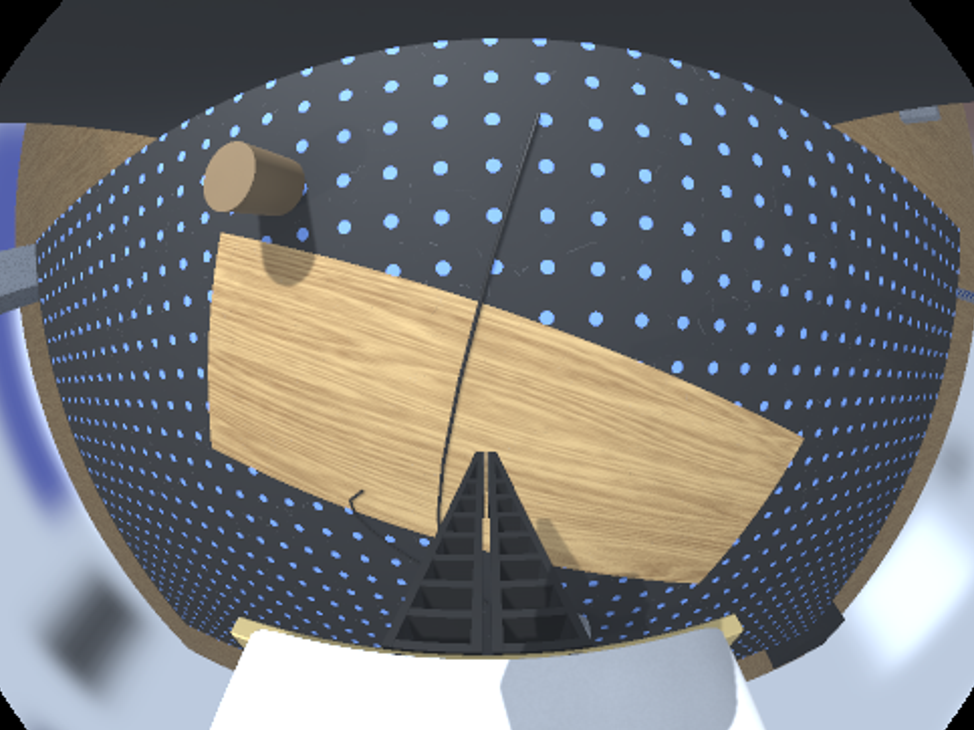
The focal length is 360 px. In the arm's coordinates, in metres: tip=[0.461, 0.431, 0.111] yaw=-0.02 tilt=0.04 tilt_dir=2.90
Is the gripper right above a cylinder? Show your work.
Cylinder: at (253, 180)
Going straight down, the gripper lands at: (491, 375)
Offset right in the image ≈ -0.134 m
Offset up in the image ≈ 0.140 m
Image right, in the arm's axes = (cos(yaw), sin(yaw)) = (cos(-0.02), sin(-0.02)) = (1.000, -0.020)
Image up, in the arm's axes = (-sin(yaw), cos(yaw)) = (0.020, 1.000)
Move = offset right × image right + offset up × image up = -0.134 × (1.000, -0.020) + 0.140 × (0.020, 1.000) = (-0.131, 0.143) m
New position = tip + move = (0.461, 0.431) + (-0.131, 0.143) = (0.330, 0.574) m
Distance to move = √((-0.131)² + 0.143²) = 0.194 m
Lined up (within 0.02 m)? 0.194 ≥ 0.02, so no
